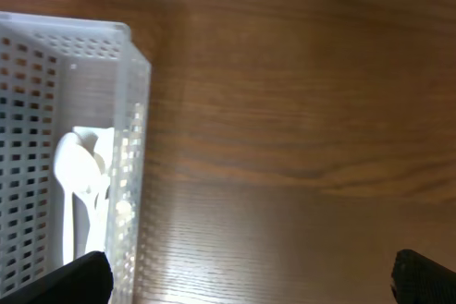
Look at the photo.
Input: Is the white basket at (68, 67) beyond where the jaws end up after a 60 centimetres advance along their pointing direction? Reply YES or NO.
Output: NO.
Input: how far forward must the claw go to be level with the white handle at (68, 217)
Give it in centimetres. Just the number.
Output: 21.9
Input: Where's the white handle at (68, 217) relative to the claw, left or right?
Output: left
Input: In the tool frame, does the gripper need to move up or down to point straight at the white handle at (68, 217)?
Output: down
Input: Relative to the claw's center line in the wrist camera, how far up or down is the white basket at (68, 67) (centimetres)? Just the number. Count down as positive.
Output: -3.0
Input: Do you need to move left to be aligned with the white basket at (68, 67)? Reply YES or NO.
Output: YES.
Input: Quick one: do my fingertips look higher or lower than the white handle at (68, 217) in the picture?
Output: Lower.
